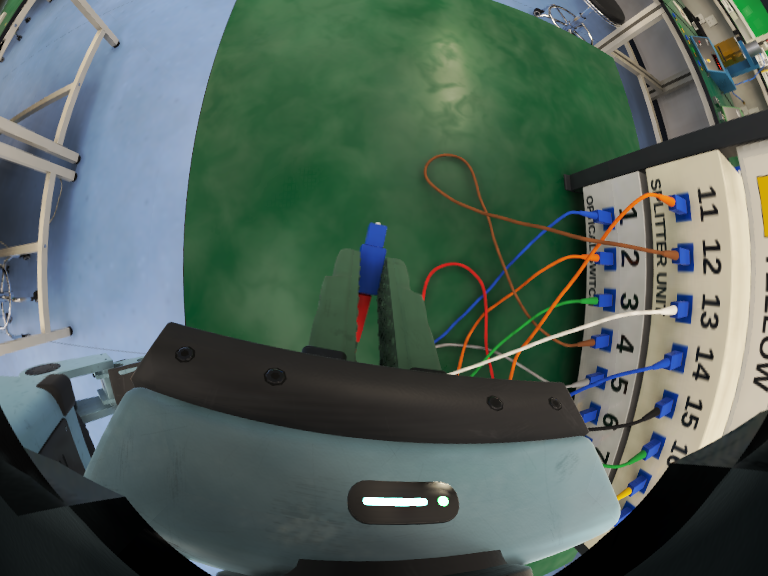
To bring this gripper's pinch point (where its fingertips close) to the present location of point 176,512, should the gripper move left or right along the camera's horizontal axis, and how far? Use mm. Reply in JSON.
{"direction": "left", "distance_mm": 23}

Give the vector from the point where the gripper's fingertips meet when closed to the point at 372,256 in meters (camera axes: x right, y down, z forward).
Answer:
(0.002, -0.007, -0.004)

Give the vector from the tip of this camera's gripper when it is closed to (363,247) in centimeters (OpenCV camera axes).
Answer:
(-0.2, -1.1, -0.5)

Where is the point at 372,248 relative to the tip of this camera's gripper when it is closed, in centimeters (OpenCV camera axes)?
(0.2, -1.1, -0.5)

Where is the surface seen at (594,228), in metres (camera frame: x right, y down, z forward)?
(0.240, -0.068, 0.279)

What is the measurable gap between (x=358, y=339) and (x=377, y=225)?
0.059 m

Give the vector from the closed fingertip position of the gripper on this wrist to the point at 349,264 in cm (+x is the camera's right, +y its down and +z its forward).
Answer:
(-0.7, -0.1, -2.2)

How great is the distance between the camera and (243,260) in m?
0.264

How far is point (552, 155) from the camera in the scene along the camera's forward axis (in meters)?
0.314

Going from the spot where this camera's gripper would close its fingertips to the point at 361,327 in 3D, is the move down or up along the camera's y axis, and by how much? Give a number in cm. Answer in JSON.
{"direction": "down", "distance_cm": 2.9}

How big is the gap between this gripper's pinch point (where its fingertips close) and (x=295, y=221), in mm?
150

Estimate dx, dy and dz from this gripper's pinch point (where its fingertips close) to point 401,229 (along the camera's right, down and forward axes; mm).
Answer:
(25, -48, 135)

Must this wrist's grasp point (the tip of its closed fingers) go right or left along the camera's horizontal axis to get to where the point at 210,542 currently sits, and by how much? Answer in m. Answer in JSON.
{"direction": "left", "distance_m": 0.017}

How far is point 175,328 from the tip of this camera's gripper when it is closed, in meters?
0.105

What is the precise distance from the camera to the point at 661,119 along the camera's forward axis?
1.320m

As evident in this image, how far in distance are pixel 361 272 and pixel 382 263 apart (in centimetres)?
1.1

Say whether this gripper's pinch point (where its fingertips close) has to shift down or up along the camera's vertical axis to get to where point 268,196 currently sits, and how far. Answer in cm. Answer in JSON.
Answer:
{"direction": "up", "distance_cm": 7.9}

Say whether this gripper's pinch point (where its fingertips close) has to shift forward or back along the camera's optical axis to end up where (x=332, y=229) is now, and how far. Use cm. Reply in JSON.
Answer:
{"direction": "forward", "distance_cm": 12.4}

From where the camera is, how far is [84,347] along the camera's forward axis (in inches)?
34.69
